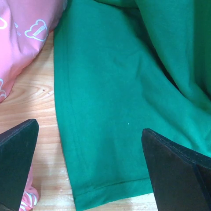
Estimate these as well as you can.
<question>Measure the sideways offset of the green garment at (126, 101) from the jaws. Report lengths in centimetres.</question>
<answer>Probably 4.7 cm right.</answer>
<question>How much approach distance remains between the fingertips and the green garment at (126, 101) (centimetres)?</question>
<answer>Something like 7.4 cm.</answer>
